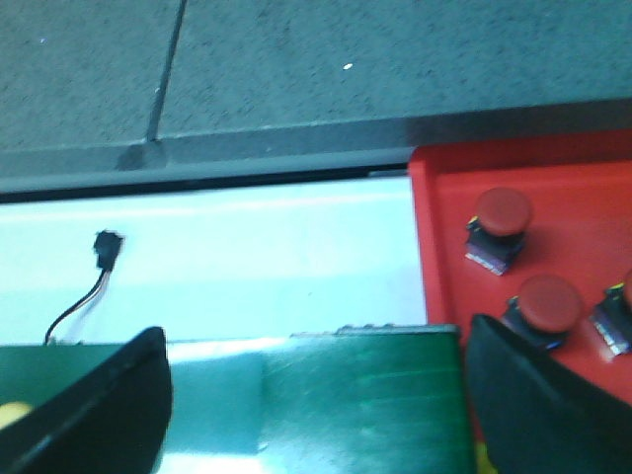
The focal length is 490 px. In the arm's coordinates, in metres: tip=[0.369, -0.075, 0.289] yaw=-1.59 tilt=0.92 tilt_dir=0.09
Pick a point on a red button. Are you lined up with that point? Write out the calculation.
Red button: at (549, 301)
Where the gripper would land if lowered vertically: (379, 460)
Offset right in the image ≈ 0.112 m
Offset up in the image ≈ 0.084 m
Image right, in the arm's axes = (cos(yaw), sin(yaw)) = (cos(-1.59), sin(-1.59)) = (-0.019, -1.000)
Image up, in the arm's axes = (-sin(yaw), cos(yaw)) = (1.000, -0.019)
Move = offset right * image right + offset up * image up = 0.112 * (-0.019, -1.000) + 0.084 * (1.000, -0.019) = (0.082, -0.114) m
Goal = tip + move = (0.369, -0.075) + (0.082, -0.114) = (0.451, -0.189) m
Distance to move = sqrt(0.082^2 + (-0.114)^2) = 0.140 m
Lined up (within 0.02 m)? 0.140 >= 0.02, so no
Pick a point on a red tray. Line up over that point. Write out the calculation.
Red tray: at (576, 177)
Where the gripper would land if lowered vertically: (379, 460)
Offset right in the image ≈ 0.184 m
Offset up in the image ≈ 0.223 m
Image right, in the arm's axes = (cos(yaw), sin(yaw)) = (cos(-1.59), sin(-1.59)) = (-0.019, -1.000)
Image up, in the arm's axes = (-sin(yaw), cos(yaw)) = (1.000, -0.019)
Move = offset right * image right + offset up * image up = 0.184 * (-0.019, -1.000) + 0.223 * (1.000, -0.019) = (0.220, -0.188) m
Goal = tip + move = (0.369, -0.075) + (0.220, -0.188) = (0.589, -0.263) m
Distance to move = sqrt(0.220^2 + (-0.188)^2) = 0.289 m
Lined up to begin with (within 0.02 m)? 0.289 >= 0.02, so no
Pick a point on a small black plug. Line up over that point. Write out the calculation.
Small black plug: at (109, 242)
Where the gripper would land if lowered vertically: (379, 460)
Offset right in the image ≈ -0.241 m
Offset up in the image ≈ 0.199 m
Image right, in the arm's axes = (cos(yaw), sin(yaw)) = (cos(-1.59), sin(-1.59)) = (-0.019, -1.000)
Image up, in the arm's axes = (-sin(yaw), cos(yaw)) = (1.000, -0.019)
Move = offset right * image right + offset up * image up = -0.241 * (-0.019, -1.000) + 0.199 * (1.000, -0.019) = (0.204, 0.237) m
Goal = tip + move = (0.369, -0.075) + (0.204, 0.237) = (0.573, 0.162) m
Distance to move = sqrt(0.204^2 + 0.237^2) = 0.313 m
Lined up to begin with (within 0.02 m)? 0.313 >= 0.02, so no
